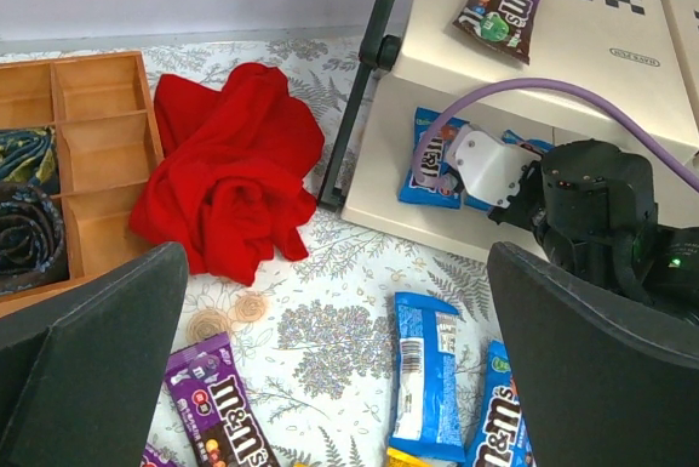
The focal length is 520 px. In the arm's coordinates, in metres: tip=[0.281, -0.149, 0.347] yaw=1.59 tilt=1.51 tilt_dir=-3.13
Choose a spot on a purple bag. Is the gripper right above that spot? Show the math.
Purple bag: pixel (219, 413)
Going straight down, the gripper lands at: (260, 443)
Gap right in the picture ≈ -0.034 m
Gap up in the picture ≈ 0.021 m
Picture right, in the arm's axes = (cos(yaw), sin(yaw)) = (cos(1.59), sin(1.59)) = (-0.019, 1.000)
Picture up, in the arm's axes = (-sin(yaw), cos(yaw)) = (-1.000, -0.019)
Move = gap right · picture right + gap up · picture up = -0.034 · (-0.019, 1.000) + 0.021 · (-1.000, -0.019) = (-0.020, -0.034) m
Goal = tip + move = (0.281, -0.149) + (-0.020, -0.034) = (0.261, -0.183) m
Distance to move = √((-0.020)² + (-0.034)²) = 0.039 m
Lined up (within 0.02 m)? 0.039 ≥ 0.02, so no
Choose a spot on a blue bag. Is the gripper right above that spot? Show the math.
Blue bag: pixel (425, 369)
Going straight down, the gripper lands at: (260, 443)
Gap right in the picture ≈ 0.136 m
Gap up in the picture ≈ 0.063 m
Picture right, in the arm's axes = (cos(yaw), sin(yaw)) = (cos(1.59), sin(1.59)) = (-0.019, 1.000)
Picture up, in the arm's axes = (-sin(yaw), cos(yaw)) = (-1.000, -0.019)
Move = gap right · picture right + gap up · picture up = 0.136 · (-0.019, 1.000) + 0.063 · (-1.000, -0.019) = (-0.066, 0.135) m
Goal = tip + move = (0.281, -0.149) + (-0.066, 0.135) = (0.215, -0.014) m
Distance to move = √((-0.066)² + 0.135²) = 0.150 m
Lined up (within 0.02 m)? 0.150 ≥ 0.02, so no
